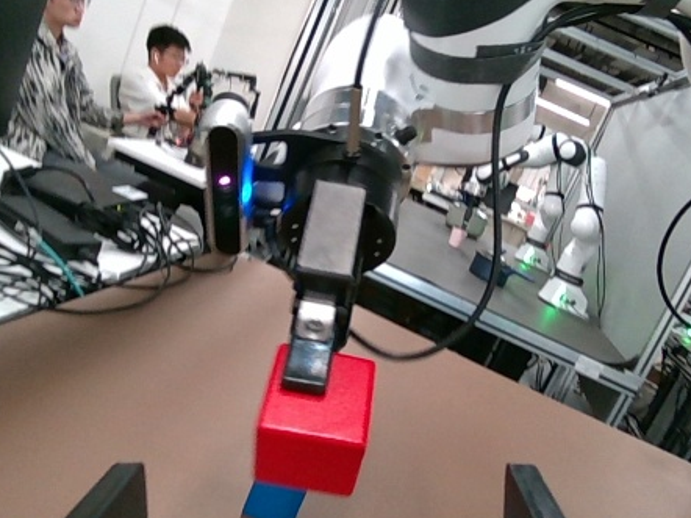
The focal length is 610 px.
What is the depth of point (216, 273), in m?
1.226
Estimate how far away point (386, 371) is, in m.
1.097
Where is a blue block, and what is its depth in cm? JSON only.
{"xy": [272, 504], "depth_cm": 57.6}
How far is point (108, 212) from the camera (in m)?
1.116
